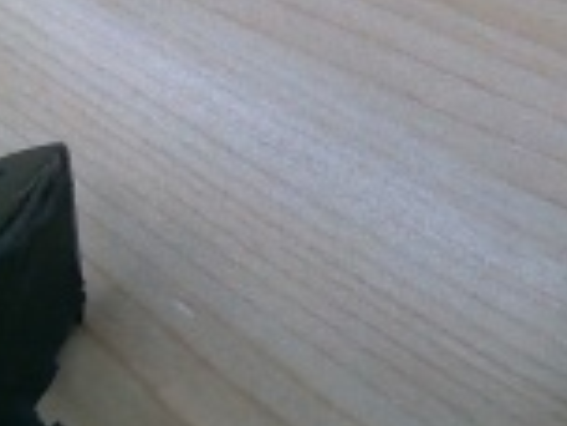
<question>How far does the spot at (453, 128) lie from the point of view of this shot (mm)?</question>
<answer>~117 mm.</answer>
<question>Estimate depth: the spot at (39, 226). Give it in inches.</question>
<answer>~3.2 in.</answer>
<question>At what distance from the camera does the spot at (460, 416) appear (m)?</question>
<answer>~0.102 m.</answer>
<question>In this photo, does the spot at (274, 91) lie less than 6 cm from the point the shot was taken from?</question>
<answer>Nope.</answer>
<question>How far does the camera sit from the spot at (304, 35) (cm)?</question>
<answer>~12.4 cm.</answer>
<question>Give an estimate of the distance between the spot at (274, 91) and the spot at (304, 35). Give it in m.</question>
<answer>~0.011 m.</answer>
